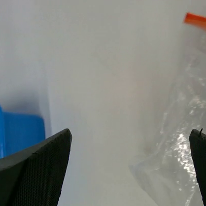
How much further along its pointing direction must the tool tip go to reach the level of the tray at (16, 133) in meters? A rough figure will do. Format: JSON
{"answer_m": 0.17}
Need to know: does aligning with the tray at (16, 133) require a leftward move of the jaws? Format: JSON
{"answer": true}
